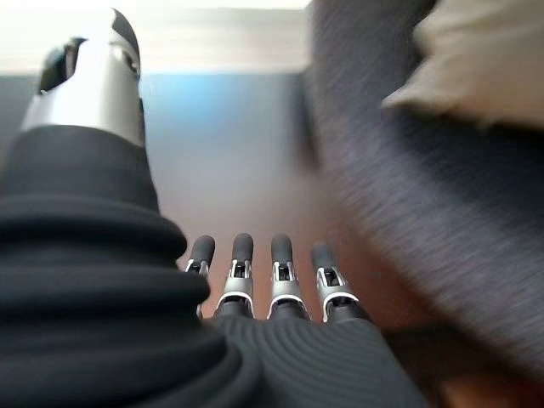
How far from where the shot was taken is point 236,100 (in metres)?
0.506

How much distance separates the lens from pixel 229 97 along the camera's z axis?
0.504 metres

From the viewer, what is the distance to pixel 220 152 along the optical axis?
0.509 meters

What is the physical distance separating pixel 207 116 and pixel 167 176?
143 millimetres

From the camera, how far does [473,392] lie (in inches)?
23.63

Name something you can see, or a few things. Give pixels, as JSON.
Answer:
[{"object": "cushion", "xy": [484, 59]}]

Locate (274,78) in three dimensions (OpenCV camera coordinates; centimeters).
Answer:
(5.3, -26.1, 51.4)

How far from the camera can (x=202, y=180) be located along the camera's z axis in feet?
1.668

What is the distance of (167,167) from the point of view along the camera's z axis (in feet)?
1.618

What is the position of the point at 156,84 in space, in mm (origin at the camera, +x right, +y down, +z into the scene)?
(-176, -235, 486)

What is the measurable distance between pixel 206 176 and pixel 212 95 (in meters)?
0.160

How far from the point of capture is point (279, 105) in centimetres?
51.9

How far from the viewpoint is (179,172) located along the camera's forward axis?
1.633 ft

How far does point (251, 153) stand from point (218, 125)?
0.085 meters
